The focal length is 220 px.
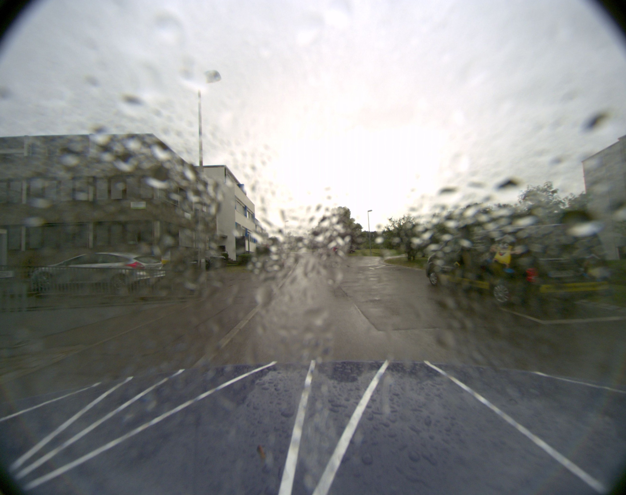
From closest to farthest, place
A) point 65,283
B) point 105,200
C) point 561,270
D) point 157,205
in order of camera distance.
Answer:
point 561,270 < point 65,283 < point 157,205 < point 105,200

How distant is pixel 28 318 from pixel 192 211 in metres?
15.0

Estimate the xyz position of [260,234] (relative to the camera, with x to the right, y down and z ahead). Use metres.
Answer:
(-13.83, -4.02, 56.52)

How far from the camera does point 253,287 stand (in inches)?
392

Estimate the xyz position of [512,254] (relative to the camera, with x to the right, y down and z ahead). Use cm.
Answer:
(439, 11, 487)

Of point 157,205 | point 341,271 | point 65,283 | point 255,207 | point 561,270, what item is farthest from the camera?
point 255,207

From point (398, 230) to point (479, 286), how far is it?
12.2 metres

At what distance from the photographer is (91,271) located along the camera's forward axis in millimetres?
8062

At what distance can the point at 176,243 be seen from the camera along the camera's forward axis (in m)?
17.7

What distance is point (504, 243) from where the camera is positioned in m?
5.16

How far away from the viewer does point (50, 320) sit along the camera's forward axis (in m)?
6.66

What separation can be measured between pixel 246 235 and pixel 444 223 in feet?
82.9

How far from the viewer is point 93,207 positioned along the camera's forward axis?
596 inches

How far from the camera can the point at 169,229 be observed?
16.8 meters

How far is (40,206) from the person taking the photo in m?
15.0

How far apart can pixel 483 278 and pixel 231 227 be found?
2466 cm

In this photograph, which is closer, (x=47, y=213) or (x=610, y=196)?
(x=47, y=213)

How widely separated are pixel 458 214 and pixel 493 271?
759cm

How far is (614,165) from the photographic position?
655 inches

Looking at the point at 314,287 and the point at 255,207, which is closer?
the point at 314,287

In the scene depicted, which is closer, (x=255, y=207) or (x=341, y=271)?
(x=341, y=271)

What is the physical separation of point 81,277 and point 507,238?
13.4 meters

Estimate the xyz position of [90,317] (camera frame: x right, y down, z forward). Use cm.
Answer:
(-689, 206, 676)
